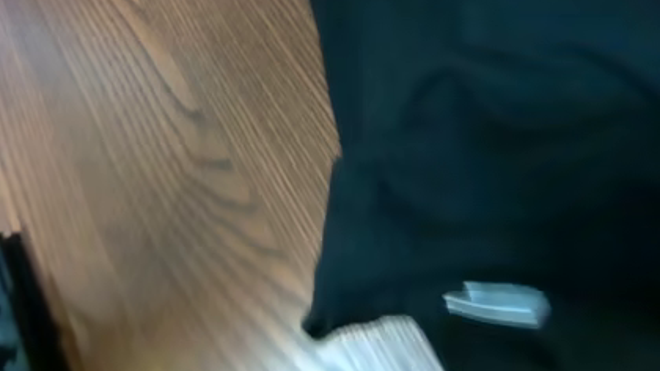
Q: Can you estimate how wide the small white label actually is?
A: 0.016 m.
Q: longest dimension the small white label
A: 0.041 m.
Q: Depth to the small white label, please.
A: 0.203 m.
